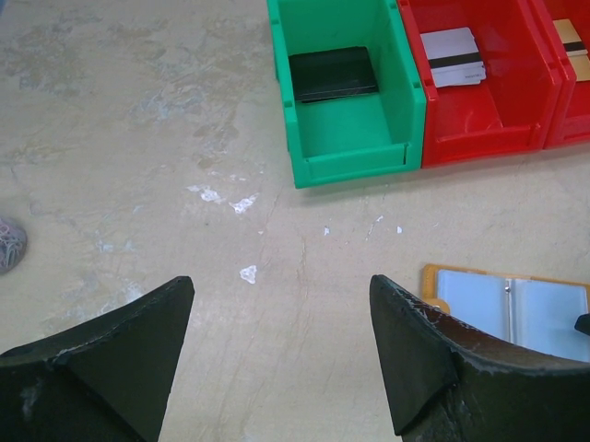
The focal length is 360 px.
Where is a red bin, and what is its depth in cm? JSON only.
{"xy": [501, 115], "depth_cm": 37.7}
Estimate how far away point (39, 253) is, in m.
0.349
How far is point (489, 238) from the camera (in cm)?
34.7
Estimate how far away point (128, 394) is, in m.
0.091
